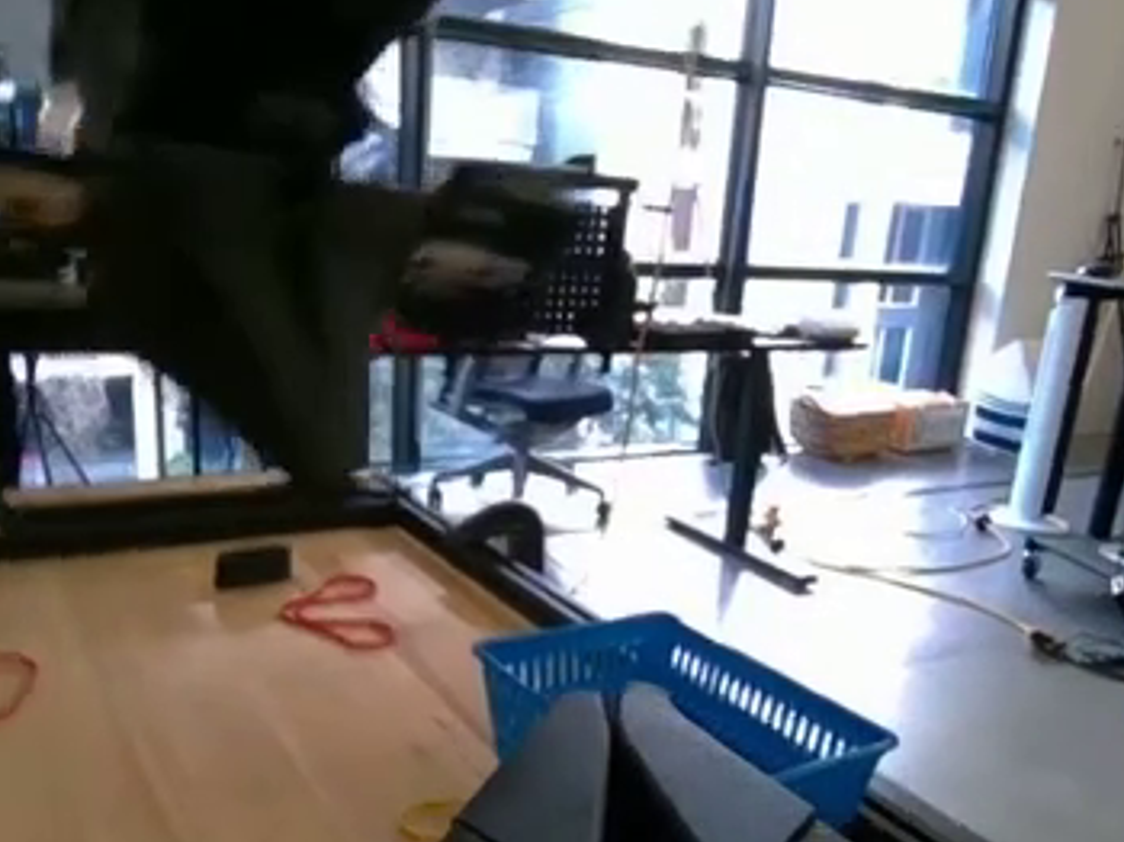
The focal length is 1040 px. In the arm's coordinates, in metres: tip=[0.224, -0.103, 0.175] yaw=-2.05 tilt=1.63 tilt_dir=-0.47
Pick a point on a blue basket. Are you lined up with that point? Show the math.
Blue basket: at (557, 660)
Where the gripper would land if lowered vertically: below the image
Error right in the image ≈ 0.016 m
Error up in the image ≈ 0.353 m
Image right, in the arm's axes = (cos(yaw), sin(yaw)) = (cos(-2.05), sin(-2.05)) = (-0.461, -0.887)
Image up, in the arm's axes = (-sin(yaw), cos(yaw)) = (0.887, -0.461)
Move = error right × image right + error up × image up = 0.016 × (-0.461, -0.887) + 0.353 × (0.887, -0.461) = (0.306, -0.177) m
Goal = tip + move = (0.224, -0.103) + (0.306, -0.177) = (0.530, -0.280) m
Length of the move = √(0.306² + (-0.177)²) = 0.354 m
Lined up (within 0.02 m)? 0.354 ≥ 0.02, so no
